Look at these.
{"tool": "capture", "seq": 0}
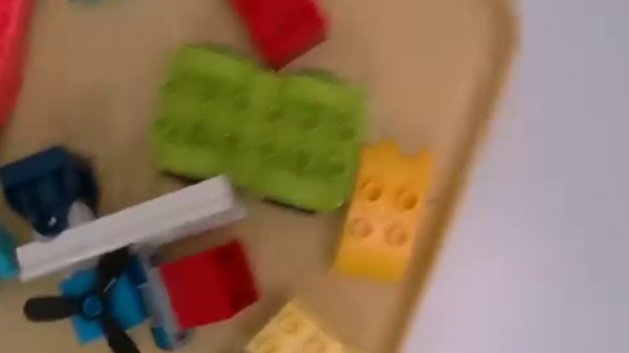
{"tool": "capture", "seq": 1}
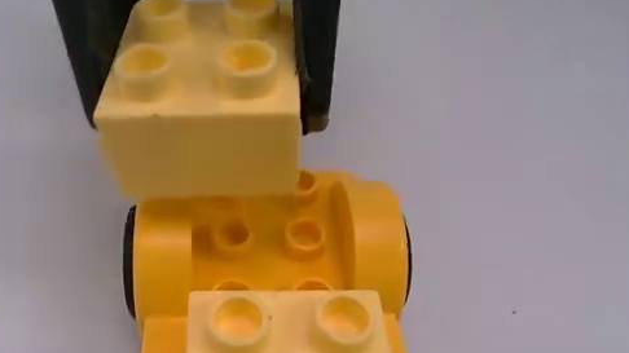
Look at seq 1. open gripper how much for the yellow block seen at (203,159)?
3.2 centimeters.
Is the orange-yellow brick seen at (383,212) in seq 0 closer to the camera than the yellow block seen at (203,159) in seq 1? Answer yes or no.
No.
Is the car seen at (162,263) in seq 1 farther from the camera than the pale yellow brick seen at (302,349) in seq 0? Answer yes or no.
No.
